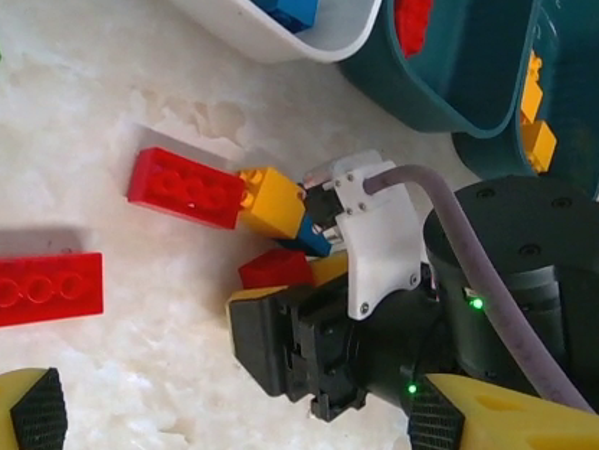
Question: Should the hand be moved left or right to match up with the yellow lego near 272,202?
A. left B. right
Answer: B

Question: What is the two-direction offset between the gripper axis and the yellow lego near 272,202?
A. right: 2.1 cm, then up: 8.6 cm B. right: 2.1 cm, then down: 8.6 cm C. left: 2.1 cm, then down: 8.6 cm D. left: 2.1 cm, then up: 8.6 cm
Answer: B

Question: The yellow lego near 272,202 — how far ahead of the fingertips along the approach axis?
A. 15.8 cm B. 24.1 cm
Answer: B

